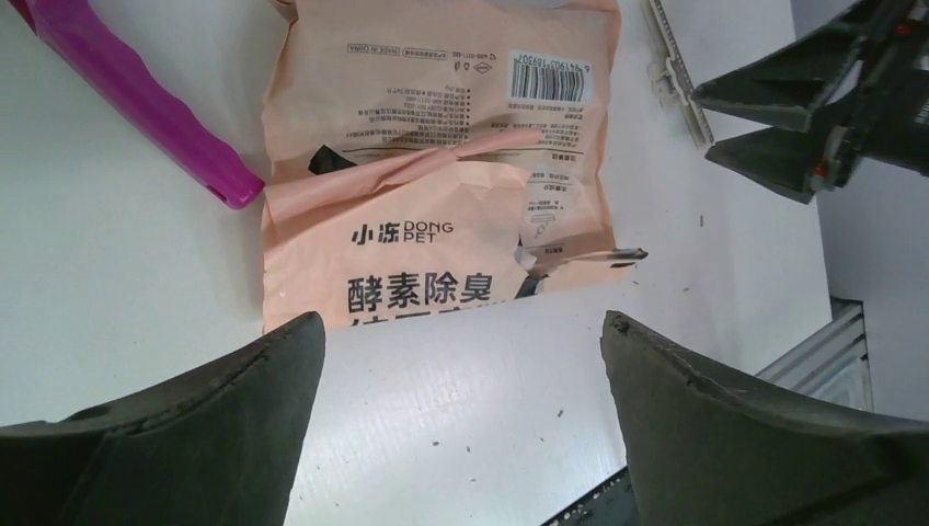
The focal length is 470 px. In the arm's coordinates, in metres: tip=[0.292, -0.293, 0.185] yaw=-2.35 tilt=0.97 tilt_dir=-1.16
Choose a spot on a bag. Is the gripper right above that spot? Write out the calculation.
Bag: pixel (438, 186)
Going straight down, the gripper lands at: (344, 291)
Offset right in the image ≈ 0.058 m
Offset up in the image ≈ 0.067 m
Image right, in the arm's axes = (cos(yaw), sin(yaw)) = (cos(-2.35), sin(-2.35)) = (-0.703, -0.711)
Image up, in the arm's axes = (-sin(yaw), cos(yaw)) = (0.711, -0.703)
Move = offset right × image right + offset up × image up = 0.058 × (-0.703, -0.711) + 0.067 × (0.711, -0.703) = (0.007, -0.088) m
New position = tip + move = (0.292, -0.293) + (0.007, -0.088) = (0.299, -0.381) m
Distance to move = √(0.007² + (-0.088)²) = 0.088 m
Lined up (within 0.02 m)? 0.088 ≥ 0.02, so no
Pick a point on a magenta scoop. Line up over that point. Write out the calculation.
Magenta scoop: pixel (142, 104)
Going straight down, the gripper lands at: (344, 291)
Offset right in the image ≈ -0.101 m
Offset up in the image ≈ 0.096 m
Image right, in the arm's axes = (cos(yaw), sin(yaw)) = (cos(-2.35), sin(-2.35)) = (-0.703, -0.711)
Image up, in the arm's axes = (-sin(yaw), cos(yaw)) = (0.711, -0.703)
Move = offset right × image right + offset up × image up = -0.101 × (-0.703, -0.711) + 0.096 × (0.711, -0.703) = (0.139, 0.004) m
New position = tip + move = (0.292, -0.293) + (0.139, 0.004) = (0.431, -0.289) m
Distance to move = √(0.139² + 0.004²) = 0.139 m
Lined up before moving (within 0.02 m)? 0.139 ≥ 0.02, so no
